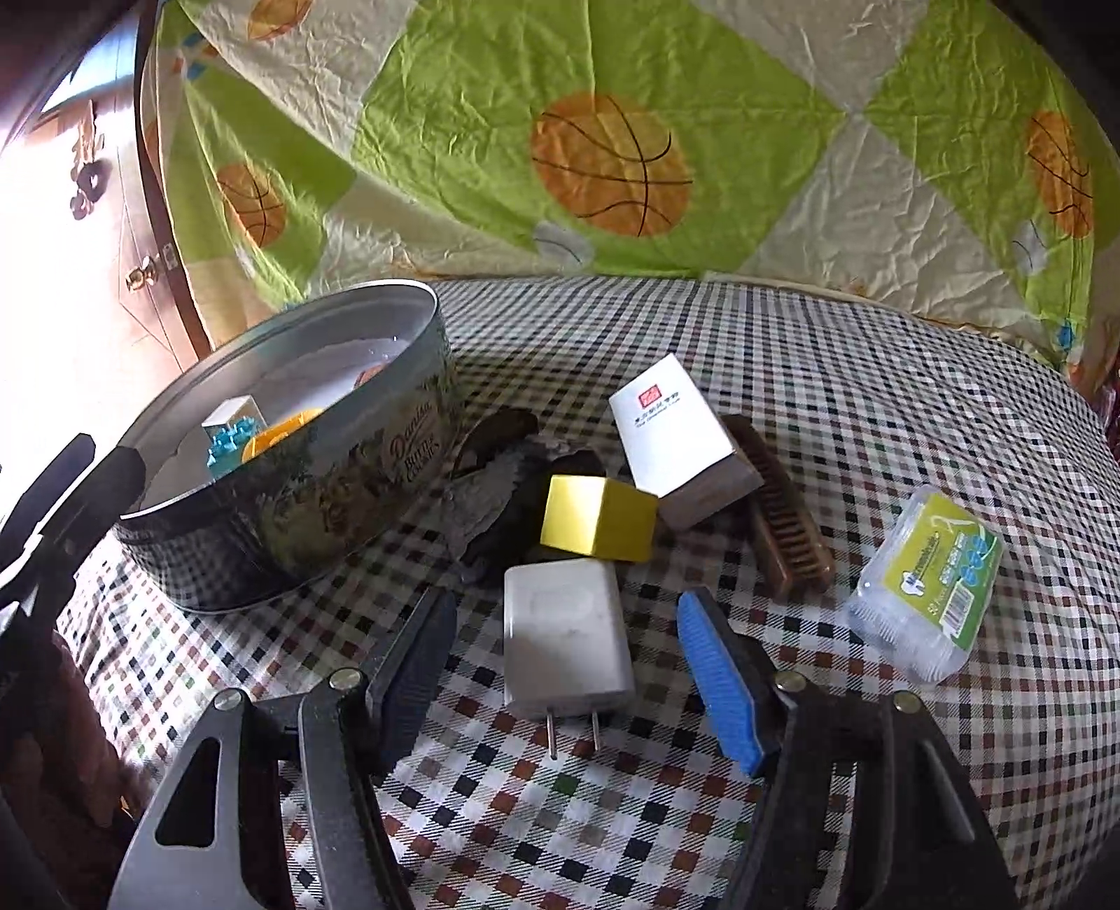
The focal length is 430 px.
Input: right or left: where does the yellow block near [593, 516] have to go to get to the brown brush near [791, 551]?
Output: right
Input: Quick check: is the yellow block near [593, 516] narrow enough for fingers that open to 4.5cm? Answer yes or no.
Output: yes
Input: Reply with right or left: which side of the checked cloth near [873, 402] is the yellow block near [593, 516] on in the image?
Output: left
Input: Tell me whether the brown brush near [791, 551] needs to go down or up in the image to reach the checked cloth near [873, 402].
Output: up
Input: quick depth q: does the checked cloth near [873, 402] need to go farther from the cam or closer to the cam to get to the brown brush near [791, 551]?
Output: closer
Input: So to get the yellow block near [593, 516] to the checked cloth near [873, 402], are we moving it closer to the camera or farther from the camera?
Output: farther
